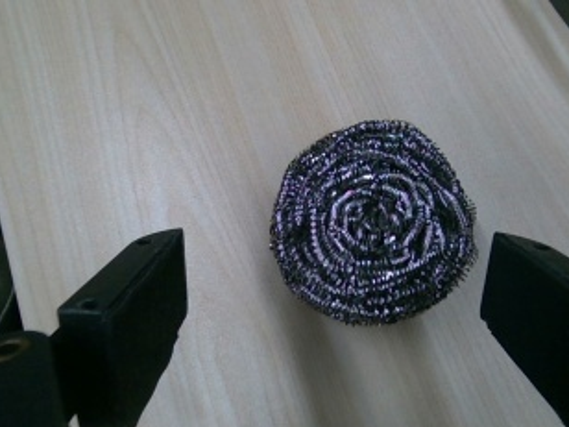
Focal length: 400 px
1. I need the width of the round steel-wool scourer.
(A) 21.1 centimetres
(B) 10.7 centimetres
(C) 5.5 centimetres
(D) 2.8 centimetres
C
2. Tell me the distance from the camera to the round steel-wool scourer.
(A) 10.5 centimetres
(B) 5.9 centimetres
A
